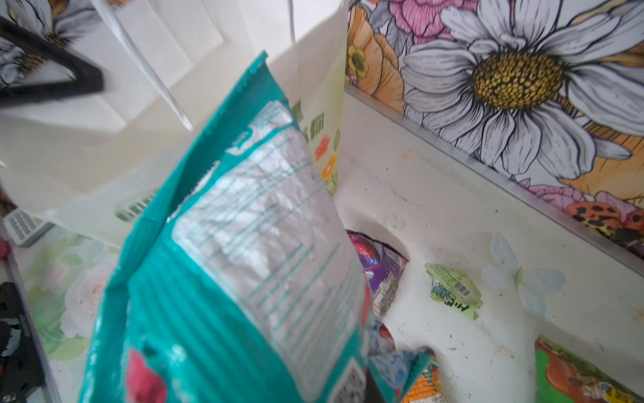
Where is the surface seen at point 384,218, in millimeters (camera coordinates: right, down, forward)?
(119, 8, 388)

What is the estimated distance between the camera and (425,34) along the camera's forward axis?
35.9 centimetres

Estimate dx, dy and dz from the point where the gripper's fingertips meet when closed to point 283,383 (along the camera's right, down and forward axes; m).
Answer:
(-0.007, -0.008, -0.034)

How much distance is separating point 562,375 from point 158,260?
0.403 meters

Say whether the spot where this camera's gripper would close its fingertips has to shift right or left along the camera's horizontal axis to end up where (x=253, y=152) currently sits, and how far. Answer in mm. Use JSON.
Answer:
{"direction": "left", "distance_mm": 22}

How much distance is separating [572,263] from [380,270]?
0.987ft

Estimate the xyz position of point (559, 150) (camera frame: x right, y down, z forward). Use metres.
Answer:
(0.357, -0.087, 0.329)

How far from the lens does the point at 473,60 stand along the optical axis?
0.336 metres

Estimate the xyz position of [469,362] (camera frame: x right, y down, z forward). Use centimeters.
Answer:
(20.5, 18.5, 29.9)

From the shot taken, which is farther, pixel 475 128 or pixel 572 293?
pixel 475 128

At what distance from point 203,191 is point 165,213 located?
13 mm

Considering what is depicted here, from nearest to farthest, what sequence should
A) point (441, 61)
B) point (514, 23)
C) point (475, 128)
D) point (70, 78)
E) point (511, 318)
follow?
point (70, 78), point (514, 23), point (511, 318), point (441, 61), point (475, 128)

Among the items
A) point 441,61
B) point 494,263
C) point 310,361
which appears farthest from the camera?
point 441,61

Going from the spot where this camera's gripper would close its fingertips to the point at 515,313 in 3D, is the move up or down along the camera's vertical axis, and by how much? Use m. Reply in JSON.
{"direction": "down", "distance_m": 0.080}

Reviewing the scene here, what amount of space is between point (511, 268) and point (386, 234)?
18.7 centimetres

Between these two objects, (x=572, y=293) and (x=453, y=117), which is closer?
(x=572, y=293)

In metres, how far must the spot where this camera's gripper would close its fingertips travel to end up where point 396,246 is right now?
0.304

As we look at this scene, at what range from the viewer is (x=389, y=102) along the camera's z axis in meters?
0.502

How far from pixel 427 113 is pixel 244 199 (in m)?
0.484

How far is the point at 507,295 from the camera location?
1.069 feet

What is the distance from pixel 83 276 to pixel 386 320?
52.3 centimetres

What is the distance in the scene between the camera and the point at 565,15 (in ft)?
0.814

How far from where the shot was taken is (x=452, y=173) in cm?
41.0

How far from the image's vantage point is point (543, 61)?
0.283m

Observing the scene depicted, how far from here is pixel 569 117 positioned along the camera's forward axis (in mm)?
299

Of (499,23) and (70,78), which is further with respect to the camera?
(499,23)

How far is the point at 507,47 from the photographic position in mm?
299
